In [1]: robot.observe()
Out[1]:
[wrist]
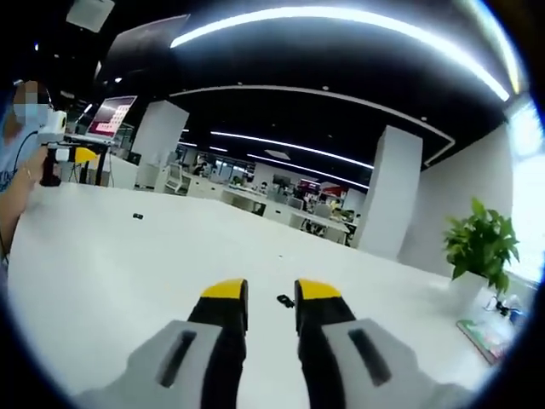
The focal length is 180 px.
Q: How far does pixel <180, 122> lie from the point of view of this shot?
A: 3.98 m
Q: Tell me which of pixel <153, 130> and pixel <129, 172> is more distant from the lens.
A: pixel <153, 130>
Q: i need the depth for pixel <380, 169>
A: 2.12 m
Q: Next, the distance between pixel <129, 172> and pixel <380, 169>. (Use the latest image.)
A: 3.17 m
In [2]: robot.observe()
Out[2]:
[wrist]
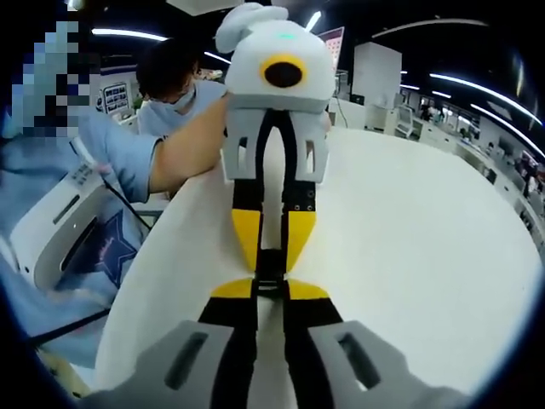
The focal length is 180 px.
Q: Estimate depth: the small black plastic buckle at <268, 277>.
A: 0.12 m
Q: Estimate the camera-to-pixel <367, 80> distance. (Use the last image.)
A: 3.09 m
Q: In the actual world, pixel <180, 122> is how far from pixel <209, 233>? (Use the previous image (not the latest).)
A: 4.71 m
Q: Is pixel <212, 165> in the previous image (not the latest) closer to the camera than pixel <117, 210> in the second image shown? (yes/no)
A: no
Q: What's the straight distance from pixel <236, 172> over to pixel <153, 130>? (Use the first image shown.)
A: 2.46 m
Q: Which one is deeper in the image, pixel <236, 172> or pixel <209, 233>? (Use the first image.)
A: pixel <236, 172>
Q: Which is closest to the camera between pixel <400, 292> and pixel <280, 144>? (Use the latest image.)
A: pixel <400, 292>
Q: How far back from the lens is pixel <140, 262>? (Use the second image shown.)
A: 0.13 m
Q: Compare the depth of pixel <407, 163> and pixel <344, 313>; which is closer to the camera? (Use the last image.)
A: pixel <344, 313>
